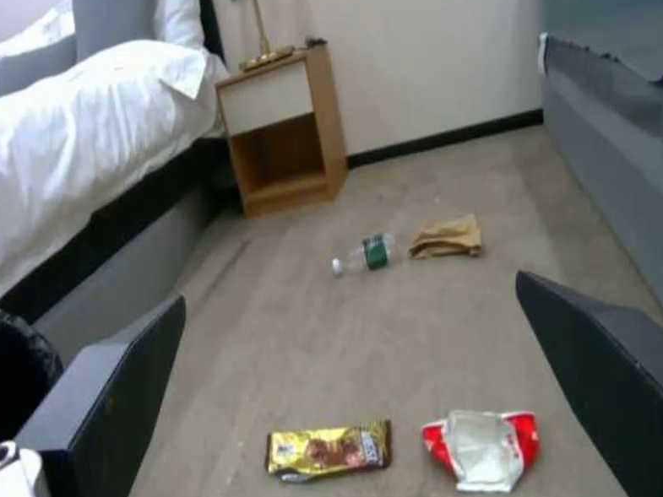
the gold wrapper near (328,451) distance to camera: 67 centimetres
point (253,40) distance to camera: 185 centimetres
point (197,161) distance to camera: 162 centimetres
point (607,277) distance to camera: 84 centimetres
